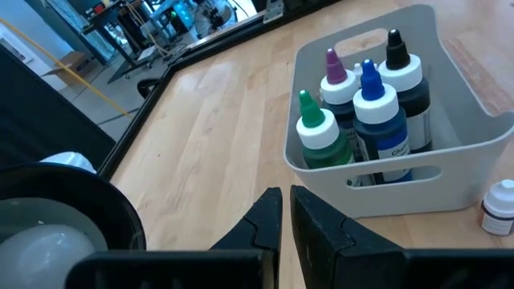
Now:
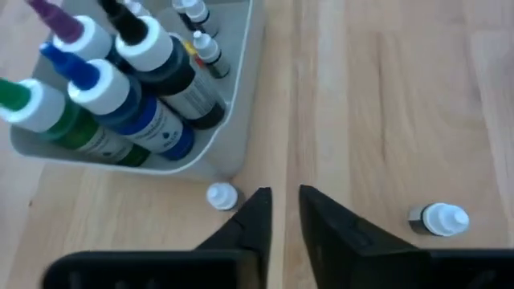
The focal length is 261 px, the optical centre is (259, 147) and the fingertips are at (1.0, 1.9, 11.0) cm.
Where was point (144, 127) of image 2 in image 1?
[400, 142]
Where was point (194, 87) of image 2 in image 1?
[422, 116]
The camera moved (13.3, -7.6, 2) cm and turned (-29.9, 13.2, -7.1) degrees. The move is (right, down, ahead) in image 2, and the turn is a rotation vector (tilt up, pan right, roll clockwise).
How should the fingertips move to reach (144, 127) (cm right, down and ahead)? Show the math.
Match in image 1: (400, 142)
Lens distortion: small
Corrected for the turn = (400, 142) rotated by (29.9, -13.2, 7.1) degrees = (351, 14)
Disparity in x = 351 − 144 = 207 px
Pixels from centre = 351 − 259 = 92 px
Depth = (focal length × move right − pixels from centre × move ahead) / disparity = (261 × 13.3 − 92 × 2) / 207 = (3471.3 − 184) / 207 = 3287.3 / 207 = 15.9 cm
Right of the camera = (x − centre x) × depth / focal length = (144 − 259) × 15.9 / 261 = -7.0 cm
Down from the camera = (y − centre y) × depth / focal length = (127 − 147) × 15.9 / 261 = -1.2 cm
From the fingertips = (right, down, depth) − fingertips = (-7.0, -1.2, 15.9) − (1.0, 1.9, 11.0) = (-8.0, -3.1, 4.9) cm
Would closing now pinch that exact spot? no
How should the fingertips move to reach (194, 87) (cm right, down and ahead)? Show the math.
Match in image 1: (422, 116)
Lens distortion: small
Corrected for the turn = (422, 116) rotated by (29.9, -13.2, 7.1) degrees = (381, -12)
Disparity in x = 381 − 194 = 187 px
Pixels from centre = 381 − 259 = 122 px
Depth = (focal length × move right − pixels from centre × move ahead) / disparity = (261 × 13.3 − 122 × 2) / 187 = (3471.3 − 244) / 187 = 3227.3 / 187 = 17.3 cm
Right of the camera = (x − centre x) × depth / focal length = (194 − 259) × 17.3 / 261 = -4.3 cm
Down from the camera = (y − centre y) × depth / focal length = (87 − 147) × 17.3 / 261 = -4.0 cm
From the fingertips = (right, down, depth) − fingertips = (-4.3, -4.0, 17.3) − (1.0, 1.9, 11.0) = (-5.3, -5.9, 6.3) cm
Would closing now pinch that exact spot? no
